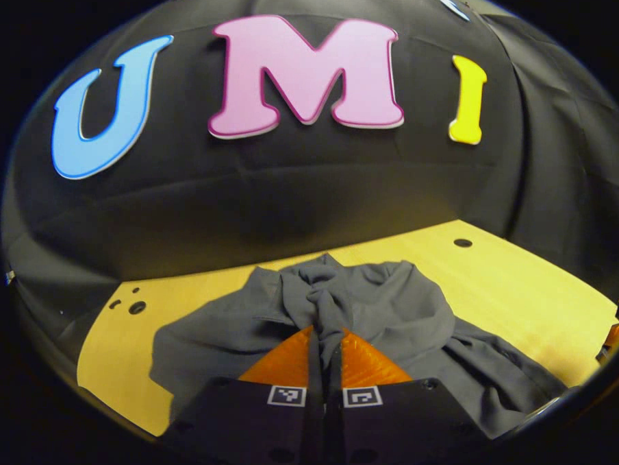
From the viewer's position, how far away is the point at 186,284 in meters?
0.455

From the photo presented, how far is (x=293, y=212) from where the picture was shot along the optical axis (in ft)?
1.415

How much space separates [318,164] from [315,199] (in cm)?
8.1

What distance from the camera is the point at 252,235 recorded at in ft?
1.443

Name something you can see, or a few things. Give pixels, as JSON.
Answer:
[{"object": "grey shirt", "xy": [361, 309]}]

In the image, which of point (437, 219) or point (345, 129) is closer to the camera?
point (345, 129)

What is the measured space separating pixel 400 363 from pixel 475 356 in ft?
0.356

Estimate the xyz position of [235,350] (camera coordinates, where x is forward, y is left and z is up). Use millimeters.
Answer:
(245, 104, -179)

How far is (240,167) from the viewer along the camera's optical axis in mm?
356

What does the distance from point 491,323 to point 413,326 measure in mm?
160

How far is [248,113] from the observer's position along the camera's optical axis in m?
0.296

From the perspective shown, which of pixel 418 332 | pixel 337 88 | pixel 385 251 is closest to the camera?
pixel 418 332

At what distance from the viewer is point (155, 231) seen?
0.362 meters

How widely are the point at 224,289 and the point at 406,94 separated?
0.602 meters

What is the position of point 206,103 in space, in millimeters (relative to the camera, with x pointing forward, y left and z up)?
(270, 173, 235)

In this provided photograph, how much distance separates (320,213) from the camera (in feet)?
1.484

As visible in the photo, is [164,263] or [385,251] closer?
[164,263]

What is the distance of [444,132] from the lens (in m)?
0.416
